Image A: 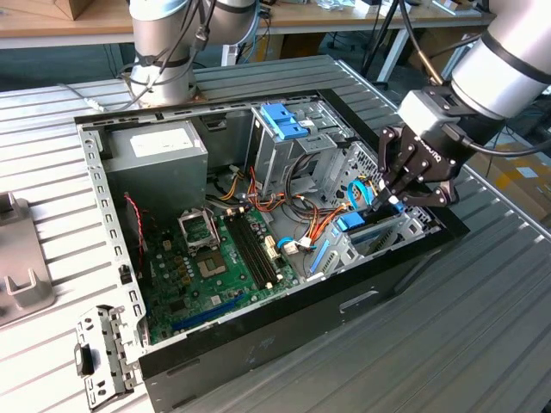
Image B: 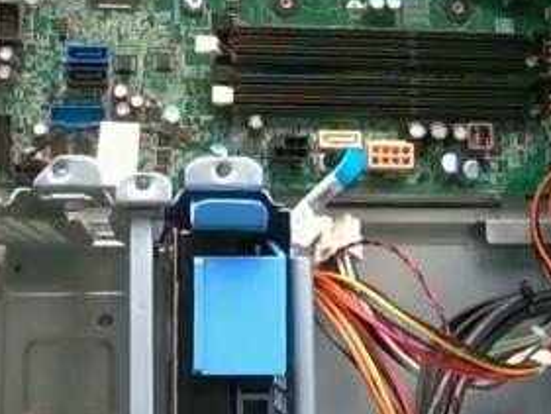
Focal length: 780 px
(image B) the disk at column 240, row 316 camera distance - 17.0 centimetres
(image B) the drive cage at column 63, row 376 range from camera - 30.8 centimetres
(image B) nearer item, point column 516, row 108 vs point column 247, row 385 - point column 247, row 385
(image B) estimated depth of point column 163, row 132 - 31.0 centimetres
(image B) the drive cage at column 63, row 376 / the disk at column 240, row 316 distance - 16.5 centimetres
